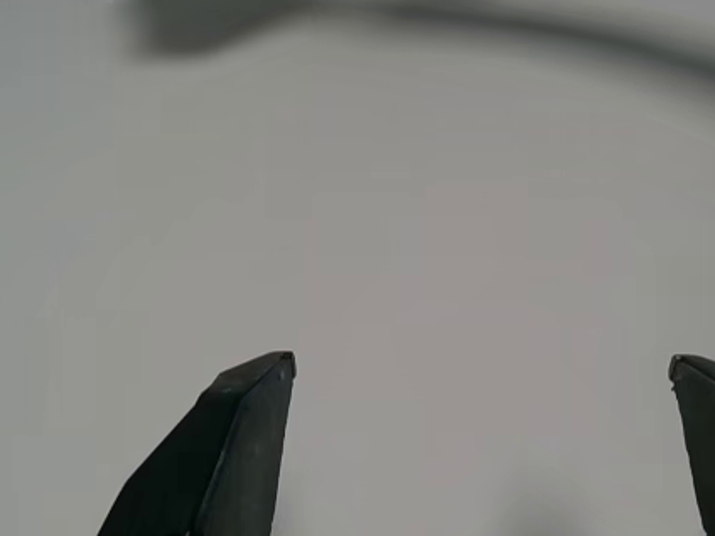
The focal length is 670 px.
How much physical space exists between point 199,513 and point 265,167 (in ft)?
0.832

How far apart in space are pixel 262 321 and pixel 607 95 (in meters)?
0.244

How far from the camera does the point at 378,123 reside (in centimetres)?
34.5

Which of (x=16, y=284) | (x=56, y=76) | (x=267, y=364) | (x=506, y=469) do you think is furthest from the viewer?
(x=56, y=76)

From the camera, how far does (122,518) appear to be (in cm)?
7.6

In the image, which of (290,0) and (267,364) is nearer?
(267,364)

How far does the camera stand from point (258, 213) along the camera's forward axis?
28.9 centimetres

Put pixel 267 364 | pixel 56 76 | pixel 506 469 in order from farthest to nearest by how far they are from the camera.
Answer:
pixel 56 76, pixel 506 469, pixel 267 364

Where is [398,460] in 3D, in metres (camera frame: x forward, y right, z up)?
(0.196, 0.013, -0.058)

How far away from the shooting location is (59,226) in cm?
28.9

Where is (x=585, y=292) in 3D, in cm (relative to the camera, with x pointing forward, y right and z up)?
(24.6, 8.7, -1.0)

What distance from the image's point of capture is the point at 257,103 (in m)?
0.364

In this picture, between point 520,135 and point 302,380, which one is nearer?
point 302,380

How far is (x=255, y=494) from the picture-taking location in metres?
0.097

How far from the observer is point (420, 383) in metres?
0.217

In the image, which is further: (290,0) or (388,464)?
(290,0)

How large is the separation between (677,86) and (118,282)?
31.5 cm

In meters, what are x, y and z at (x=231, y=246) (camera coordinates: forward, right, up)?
(0.273, -0.050, 0.008)

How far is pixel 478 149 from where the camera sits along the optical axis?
32.5 centimetres

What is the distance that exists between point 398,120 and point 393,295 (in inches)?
5.19

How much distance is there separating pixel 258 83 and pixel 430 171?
12.7cm

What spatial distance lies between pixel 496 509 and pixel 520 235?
0.417 feet

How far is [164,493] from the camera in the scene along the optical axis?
0.079m
